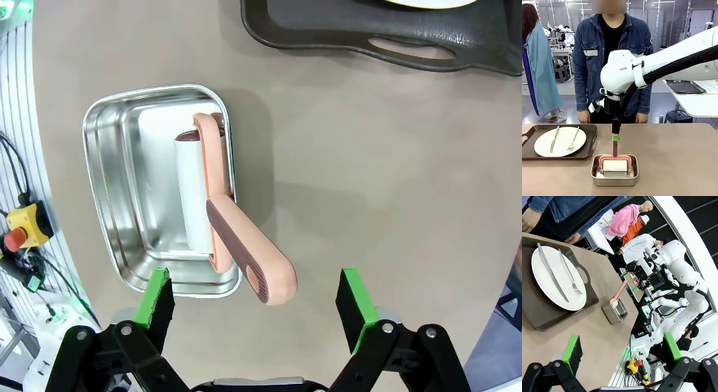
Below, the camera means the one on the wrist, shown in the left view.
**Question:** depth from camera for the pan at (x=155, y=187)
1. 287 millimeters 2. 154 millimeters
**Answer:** 1

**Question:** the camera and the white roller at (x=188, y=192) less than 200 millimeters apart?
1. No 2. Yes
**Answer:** 1

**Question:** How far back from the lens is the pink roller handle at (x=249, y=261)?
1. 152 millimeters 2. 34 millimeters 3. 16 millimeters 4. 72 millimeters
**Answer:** 1

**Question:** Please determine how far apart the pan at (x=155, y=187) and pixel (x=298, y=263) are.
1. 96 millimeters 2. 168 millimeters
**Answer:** 2

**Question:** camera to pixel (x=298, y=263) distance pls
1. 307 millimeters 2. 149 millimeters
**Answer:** 1

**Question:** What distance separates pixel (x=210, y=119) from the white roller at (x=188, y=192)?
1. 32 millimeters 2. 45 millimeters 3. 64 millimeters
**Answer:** 3

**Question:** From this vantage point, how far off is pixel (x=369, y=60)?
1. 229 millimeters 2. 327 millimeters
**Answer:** 1

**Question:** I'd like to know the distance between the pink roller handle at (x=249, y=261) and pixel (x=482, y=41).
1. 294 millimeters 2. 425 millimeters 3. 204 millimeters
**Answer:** 1

